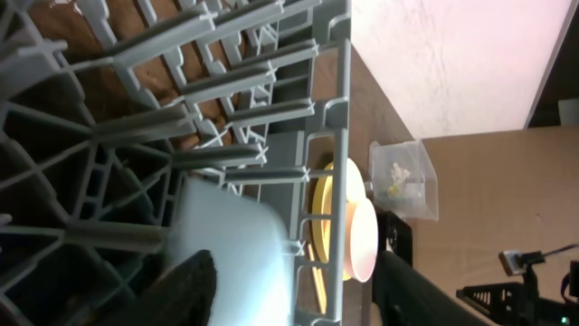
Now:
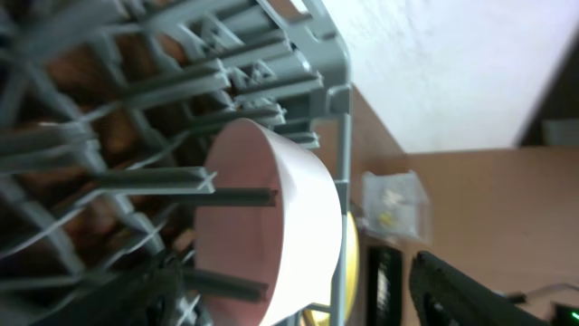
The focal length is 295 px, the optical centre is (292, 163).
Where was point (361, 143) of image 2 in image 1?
[367, 113]
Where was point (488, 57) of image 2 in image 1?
[493, 18]
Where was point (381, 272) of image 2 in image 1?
[388, 245]
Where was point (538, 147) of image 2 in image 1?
[548, 127]
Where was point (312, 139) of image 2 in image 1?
[315, 47]
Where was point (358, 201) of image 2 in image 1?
[366, 167]
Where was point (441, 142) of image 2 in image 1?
[448, 124]
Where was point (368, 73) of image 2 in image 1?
[373, 41]
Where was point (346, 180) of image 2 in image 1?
[349, 98]
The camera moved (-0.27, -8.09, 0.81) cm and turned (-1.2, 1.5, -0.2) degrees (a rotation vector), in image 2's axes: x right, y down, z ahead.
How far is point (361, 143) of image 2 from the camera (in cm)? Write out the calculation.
Match in image 1: (367, 113)
Lens distortion: small
Without the rotation = (367, 113) rotated by (1.2, -1.5, 0.2) degrees = (359, 107)
Disparity in y = 107 - 143 = -36 px
Pixels from centre = 107 - 163 = -56 px
Depth = (focal length * move down - pixels from centre * move ahead) / disparity = (295 * (-8.09) - (-56) * 0.81) / (-36) = (-2386.55 - (-45.36)) / (-36) = -2341.19 / (-36) = 65.0 cm
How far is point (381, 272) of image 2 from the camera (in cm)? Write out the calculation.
Match in image 1: (388, 245)
Lens distortion: small
Without the rotation = (388, 245) rotated by (1.2, -1.5, 0.2) degrees = (379, 238)
Disparity in y = 238 - 272 = -34 px
Pixels from centre = 238 - 163 = 75 px
Depth = (focal length * move down - pixels from centre * move ahead) / disparity = (295 * (-8.09) - 75 * 0.81) / (-34) = (-2386.55 - 60.75) / (-34) = -2447.3 / (-34) = 72.0 cm
